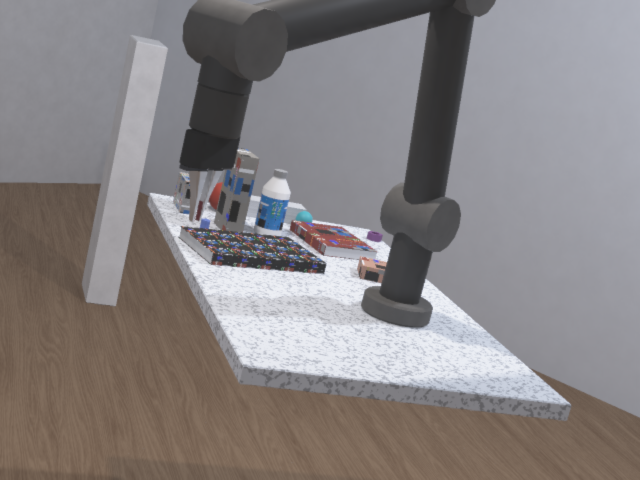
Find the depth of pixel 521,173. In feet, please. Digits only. 16.0
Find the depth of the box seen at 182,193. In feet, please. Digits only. 7.9
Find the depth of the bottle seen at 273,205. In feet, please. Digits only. 7.8
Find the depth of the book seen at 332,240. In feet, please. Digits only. 7.8
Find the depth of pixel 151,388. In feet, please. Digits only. 12.0
